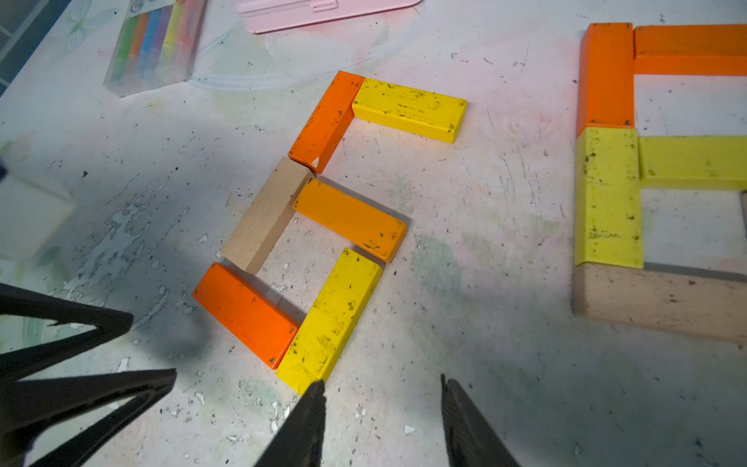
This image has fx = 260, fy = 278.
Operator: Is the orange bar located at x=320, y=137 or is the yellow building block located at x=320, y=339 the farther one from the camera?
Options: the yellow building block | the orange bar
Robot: the orange bar
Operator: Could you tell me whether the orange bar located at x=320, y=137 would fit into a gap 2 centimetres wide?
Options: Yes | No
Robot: No
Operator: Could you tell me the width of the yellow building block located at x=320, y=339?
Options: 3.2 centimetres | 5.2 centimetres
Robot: 3.2 centimetres
